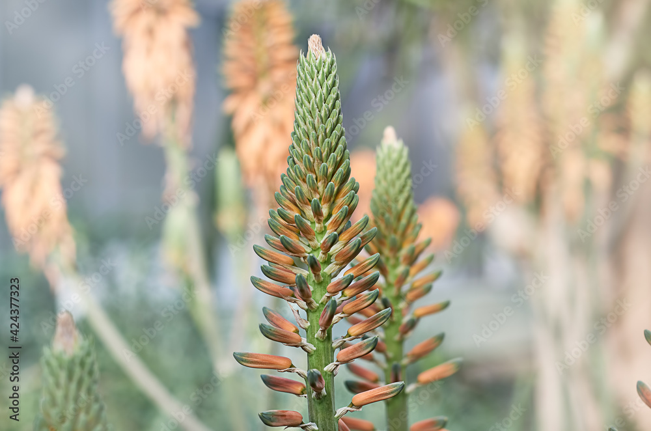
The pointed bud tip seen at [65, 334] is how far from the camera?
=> Approx. 37.6 centimeters.
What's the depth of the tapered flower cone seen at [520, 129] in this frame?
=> Approx. 90.9 centimeters.
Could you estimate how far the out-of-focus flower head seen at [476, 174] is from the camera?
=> Approx. 101.5 centimeters.
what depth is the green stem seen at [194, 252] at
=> Approx. 69.8 centimeters.
